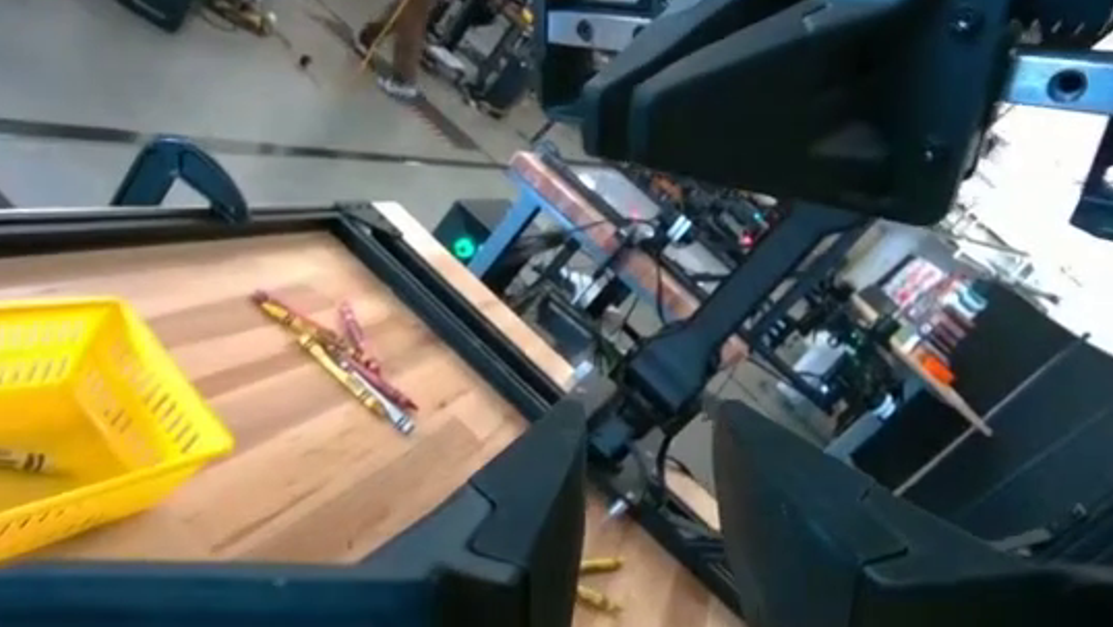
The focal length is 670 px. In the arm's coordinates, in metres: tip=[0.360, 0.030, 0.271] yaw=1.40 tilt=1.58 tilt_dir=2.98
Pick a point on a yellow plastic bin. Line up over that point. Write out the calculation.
Yellow plastic bin: at (54, 387)
Spot straight below the gripper: below the picture
Gap right in the picture ≈ -0.173 m
Gap up in the picture ≈ 0.227 m
Picture right, in the arm's axes = (cos(yaw), sin(yaw)) = (cos(1.40), sin(1.40)) = (0.170, 0.985)
Picture up, in the arm's axes = (-sin(yaw), cos(yaw)) = (-0.985, 0.170)
Move = gap right × picture right + gap up × picture up = -0.173 × (0.170, 0.985) + 0.227 × (-0.985, 0.170) = (-0.253, -0.132) m
Target = tip + move = (0.360, 0.030) + (-0.253, -0.132) = (0.107, -0.102) m
Distance to move = √((-0.253)² + (-0.132)²) = 0.285 m
Lined up before moving (within 0.02 m)? 0.285 ≥ 0.02, so no
